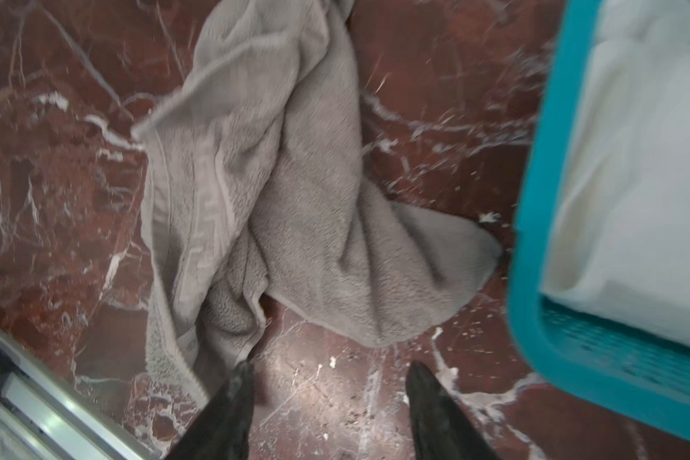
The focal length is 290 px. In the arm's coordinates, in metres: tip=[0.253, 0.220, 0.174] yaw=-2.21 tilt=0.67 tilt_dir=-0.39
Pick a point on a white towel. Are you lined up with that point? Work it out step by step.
White towel: at (650, 172)
Spot straight below the gripper: (357, 312)
Gap right in the picture ≈ 0.170 m
Gap up in the picture ≈ 0.080 m
Picture right, in the arm's axes = (cos(yaw), sin(yaw)) = (cos(-2.21), sin(-2.21)) = (-0.597, -0.803)
Picture up, in the arm's axes = (-sin(yaw), cos(yaw)) = (0.803, -0.597)
Move = gap right × picture right + gap up × picture up = 0.170 × (-0.597, -0.803) + 0.080 × (0.803, -0.597) = (-0.037, -0.184) m
Goal = tip + move = (0.253, 0.220) + (-0.037, -0.184) = (0.216, 0.036) m
Length of the move = √((-0.037)² + (-0.184)²) = 0.188 m
Lined up (within 0.02 m)? 0.188 ≥ 0.02, so no
